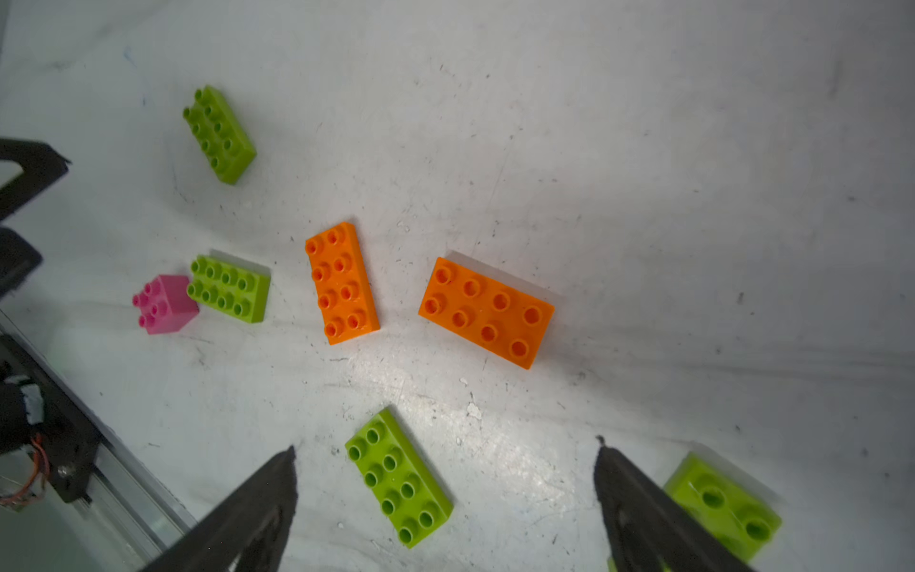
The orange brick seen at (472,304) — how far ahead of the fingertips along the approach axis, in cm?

8.1 centimeters

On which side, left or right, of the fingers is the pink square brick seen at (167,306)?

Left

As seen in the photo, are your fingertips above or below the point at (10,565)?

Above

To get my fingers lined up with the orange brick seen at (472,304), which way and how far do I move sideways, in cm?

Right 1.0 centimeters

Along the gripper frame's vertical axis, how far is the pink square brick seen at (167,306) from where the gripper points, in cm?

Down 2.8 centimeters

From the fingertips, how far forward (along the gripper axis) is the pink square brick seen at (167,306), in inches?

5.4 inches

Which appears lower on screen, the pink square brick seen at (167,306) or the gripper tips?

The gripper tips

